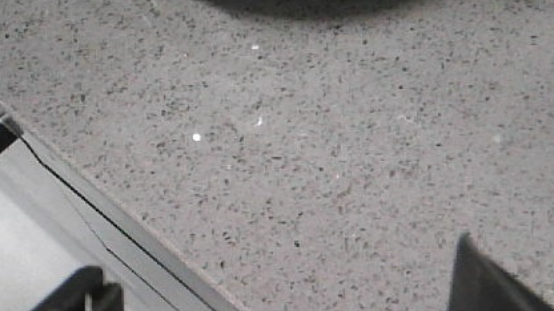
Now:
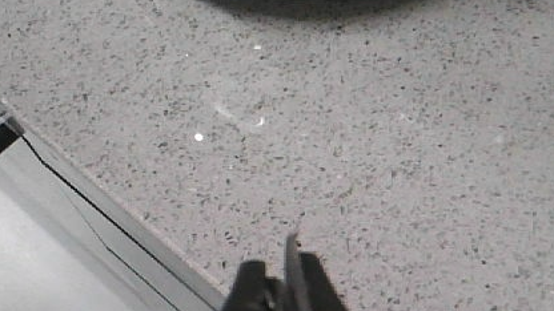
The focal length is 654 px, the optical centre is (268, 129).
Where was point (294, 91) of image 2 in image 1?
[292, 90]
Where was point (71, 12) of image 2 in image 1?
[68, 13]
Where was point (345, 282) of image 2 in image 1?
[343, 282]
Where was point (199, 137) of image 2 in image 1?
[196, 137]
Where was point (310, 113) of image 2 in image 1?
[308, 113]
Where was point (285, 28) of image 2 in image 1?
[283, 28]
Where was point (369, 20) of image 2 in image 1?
[367, 20]
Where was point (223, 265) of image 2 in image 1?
[221, 265]
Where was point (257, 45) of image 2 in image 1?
[255, 45]
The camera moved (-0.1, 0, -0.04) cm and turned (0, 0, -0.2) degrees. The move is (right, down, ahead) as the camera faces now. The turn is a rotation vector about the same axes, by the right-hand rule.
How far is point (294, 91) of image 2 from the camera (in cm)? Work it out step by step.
Match in image 1: (292, 90)
Lens distortion: small
With the camera's turn undone = (292, 90) rotated by (0, 0, 0.2) degrees = (292, 90)
Disparity in x = 292 − 294 = -2 px, too small to triangulate
Depth ≈ 34.0 cm
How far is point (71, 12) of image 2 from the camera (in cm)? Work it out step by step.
Match in image 1: (68, 13)
Lens distortion: small
With the camera's turn undone = (68, 13) rotated by (0, 0, 0.2) degrees = (68, 12)
Disparity in x = 68 − 71 = -3 px, too small to triangulate
Depth ≈ 37.6 cm
